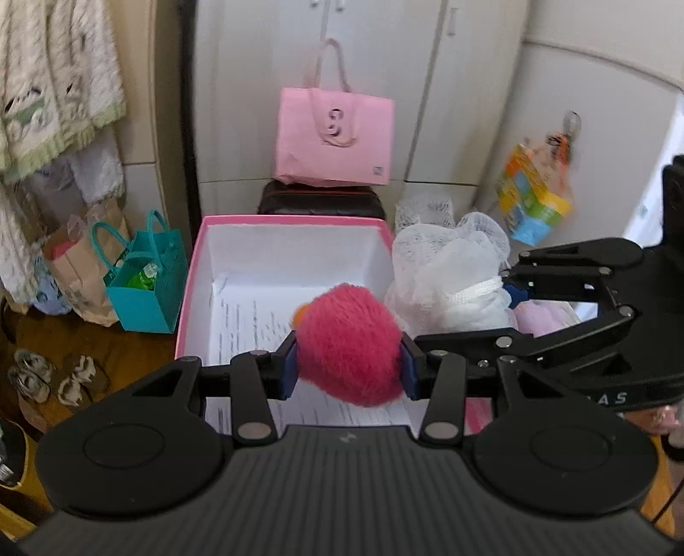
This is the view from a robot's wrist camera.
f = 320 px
<question>To push the teal gift bag at column 141, row 309 off the farther of the photo's left and right edges, which side of it do I poke, right or left?</question>
<answer>Left</answer>
<question>Which of the pink tote at column 333, row 136 or the pink plush ball at column 347, row 335 sits with a smaller gap to the image's upper border?</question>
<answer>The pink tote</answer>
<question>Measuring in pixels up from the bottom edge of the photo, is the pink plush ball at column 347, row 335 at a greater height than the pink tote at column 333, row 136?</question>
<answer>No</answer>
